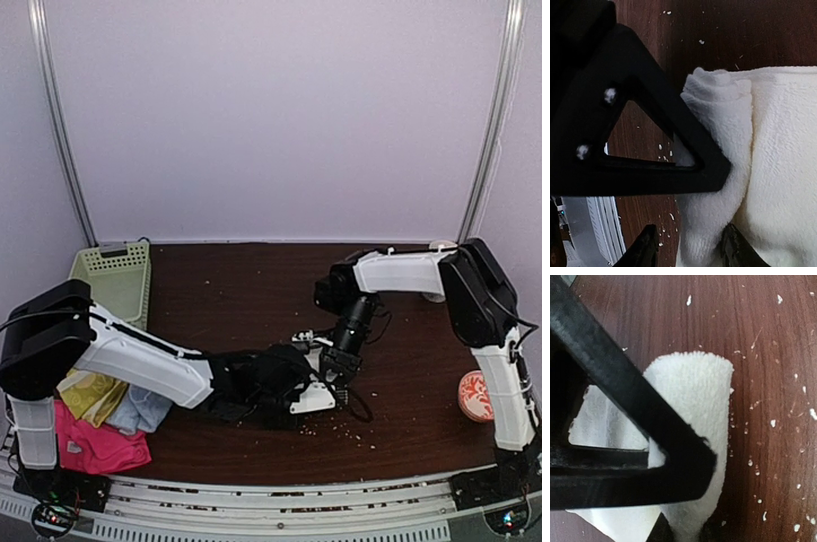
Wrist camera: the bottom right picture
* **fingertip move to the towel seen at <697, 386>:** right 5mm / up 60mm / forward 31mm
